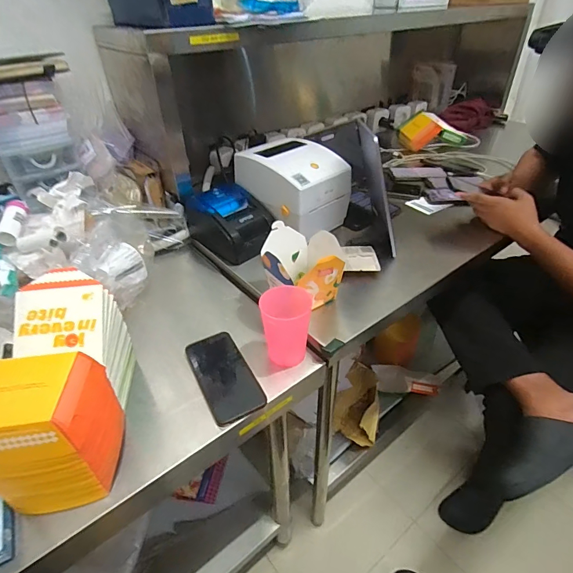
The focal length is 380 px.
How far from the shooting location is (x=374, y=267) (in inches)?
29.31

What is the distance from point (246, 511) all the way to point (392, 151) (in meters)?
1.219

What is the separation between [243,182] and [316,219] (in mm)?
187

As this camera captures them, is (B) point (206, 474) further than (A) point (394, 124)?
No

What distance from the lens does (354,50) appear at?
1.516m

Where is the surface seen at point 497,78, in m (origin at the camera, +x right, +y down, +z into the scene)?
(0.869, -0.855, 1.556)

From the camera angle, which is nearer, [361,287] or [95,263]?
[95,263]

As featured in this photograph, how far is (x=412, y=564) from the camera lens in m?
1.024

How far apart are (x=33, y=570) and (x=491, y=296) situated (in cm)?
108.1

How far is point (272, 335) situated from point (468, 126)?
141.9 centimetres

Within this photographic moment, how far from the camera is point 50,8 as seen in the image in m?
0.820

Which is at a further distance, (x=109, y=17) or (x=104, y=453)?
(x=109, y=17)

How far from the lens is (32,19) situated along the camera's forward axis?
32.01 inches

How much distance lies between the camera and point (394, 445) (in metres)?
1.289

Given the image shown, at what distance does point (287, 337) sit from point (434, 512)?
0.946 meters

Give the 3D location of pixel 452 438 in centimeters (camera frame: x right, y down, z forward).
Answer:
(55.3, 50.5, 126.1)

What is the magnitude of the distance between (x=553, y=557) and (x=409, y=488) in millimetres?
411

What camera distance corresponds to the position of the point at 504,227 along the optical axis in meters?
0.841

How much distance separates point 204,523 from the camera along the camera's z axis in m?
0.996

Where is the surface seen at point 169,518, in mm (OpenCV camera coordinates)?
(-302, 596, 974)

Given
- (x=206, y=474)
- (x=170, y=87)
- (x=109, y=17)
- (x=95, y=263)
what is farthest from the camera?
(x=206, y=474)

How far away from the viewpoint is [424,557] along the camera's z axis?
1.019 metres

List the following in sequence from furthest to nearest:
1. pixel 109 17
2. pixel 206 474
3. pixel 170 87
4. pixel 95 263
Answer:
pixel 206 474 → pixel 109 17 → pixel 170 87 → pixel 95 263
